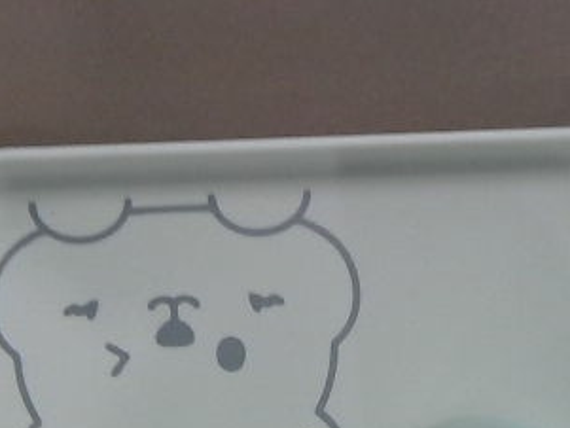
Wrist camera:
Quick one: depth of the point at (411, 213)? Report lengths in millimetres. Answer in a sentence.
Answer:
By my estimate, the point at (411, 213) is 242 mm from the camera.
Where along the depth axis is the point at (222, 353), counting from the camera? Report lengths in millimetres. Tell me briefly.
Answer:
The depth at the point at (222, 353) is 245 mm.
I want to know how far the point at (517, 152) is from the camera. Report lengths in millimetres. Answer in a sentence.
Answer:
The camera sees the point at (517, 152) at a depth of 239 mm.
If you measured straight from the point at (144, 336) to the point at (222, 353) with a ruler, what would you get? Report lengths in millimetres. Answer in a sentence.
Answer:
The 3D distance between the point at (144, 336) and the point at (222, 353) comes to 22 mm.
What's the camera's distance to the point at (144, 336)? Report lengths in millimetres. Answer in a sentence.
Answer:
In this image, the depth of the point at (144, 336) is roughly 245 mm.
